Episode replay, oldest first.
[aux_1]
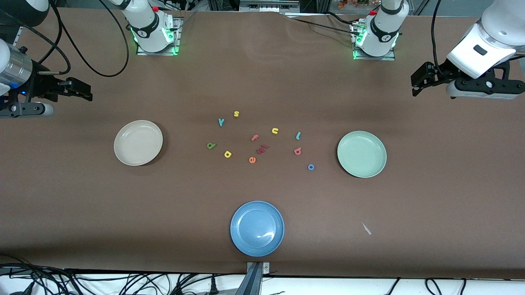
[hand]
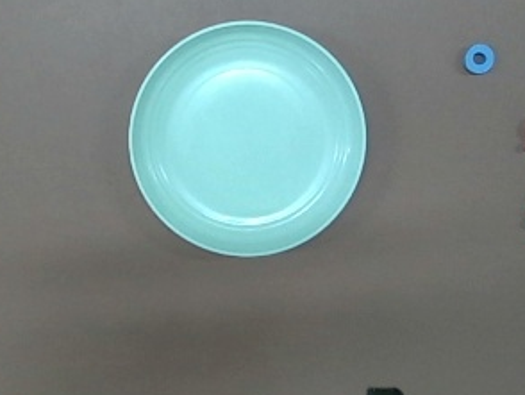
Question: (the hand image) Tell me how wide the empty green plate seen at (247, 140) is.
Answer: 0.198 metres

